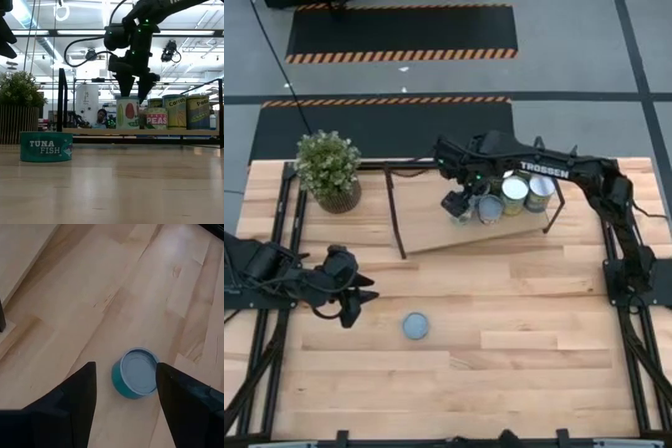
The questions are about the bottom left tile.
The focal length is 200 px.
What would it take, sideways and vertically, for the arm to point at the tuna can seen at (137, 373)? Report lengths in centimetres. No need to be exact. Digits only. Use signs: + is right and up. (+3, -8)
How far forward of the tool tip is the tuna can seen at (137, 373), along the tool axis? Report lengths in centimetres. No need to be exact. Digits only. 14
